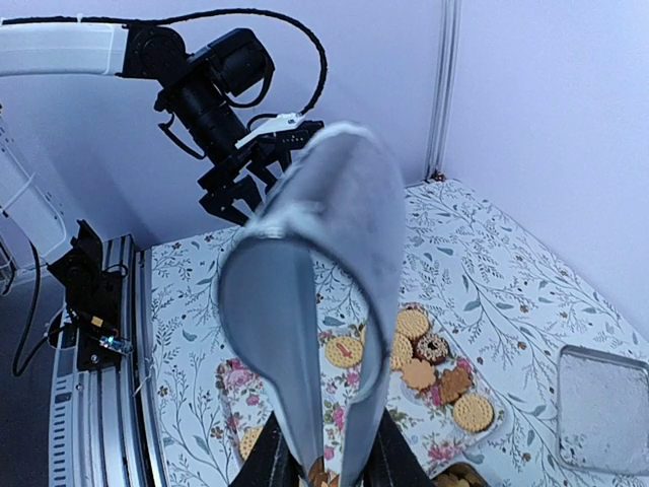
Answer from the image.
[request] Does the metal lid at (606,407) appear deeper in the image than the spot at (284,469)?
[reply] yes
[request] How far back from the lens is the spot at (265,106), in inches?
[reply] 23.7
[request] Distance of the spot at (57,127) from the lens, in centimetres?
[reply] 45.9
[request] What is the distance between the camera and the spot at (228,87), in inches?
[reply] 13.8
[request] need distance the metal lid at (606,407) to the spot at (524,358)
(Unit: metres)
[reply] 0.145
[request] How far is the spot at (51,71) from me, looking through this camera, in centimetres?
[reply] 24.5
